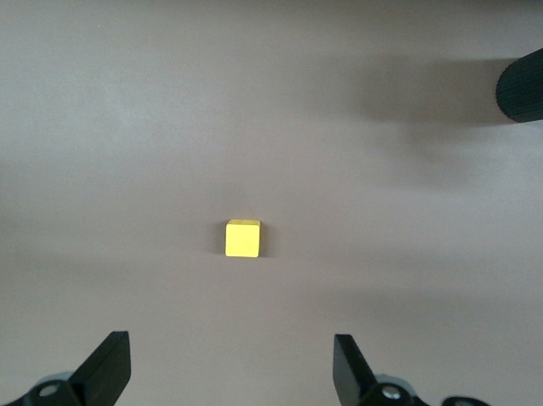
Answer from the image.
> Is the gripper pointing at the block located at [242, 238] tightly enough, meaning within 1.5 inches?
Yep
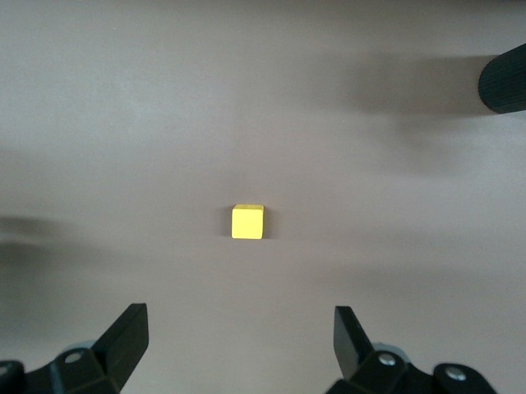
> Is the gripper pointing at the yellow block located at [248, 222] tightly enough, meaning within 0.4 inches?
Nope
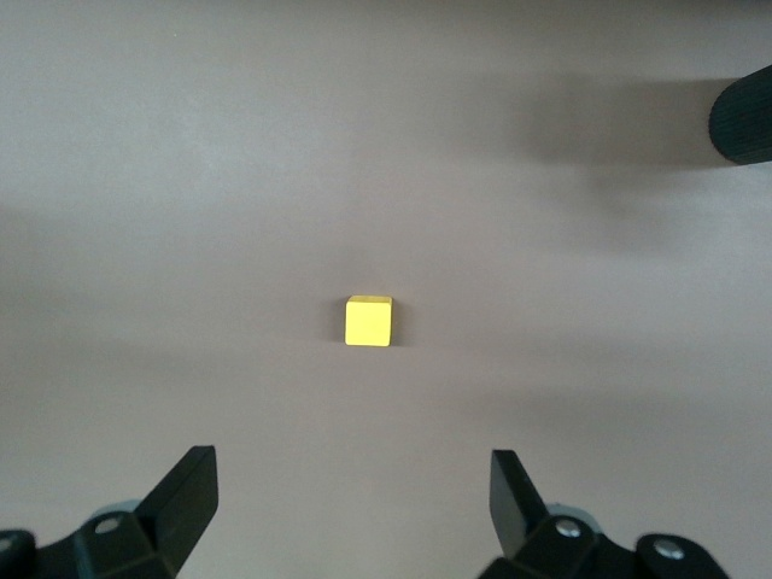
> Is the gripper pointing at the yellow block located at [368, 322] tightly enough, meaning within 0.3 inches?
Nope
